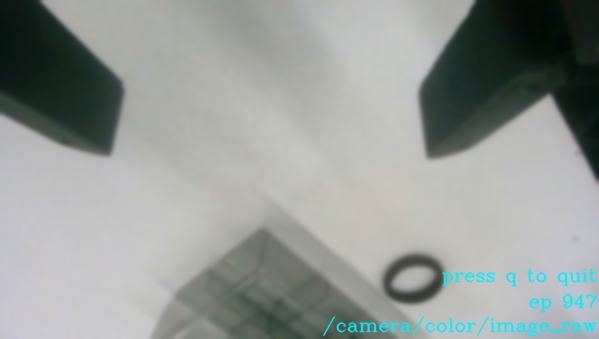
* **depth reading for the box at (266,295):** 10 inches
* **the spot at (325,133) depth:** 7 inches
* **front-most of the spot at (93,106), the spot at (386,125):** the spot at (93,106)
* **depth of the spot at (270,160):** 8 inches
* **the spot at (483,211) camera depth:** 8 inches
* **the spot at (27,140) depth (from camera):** 8 inches
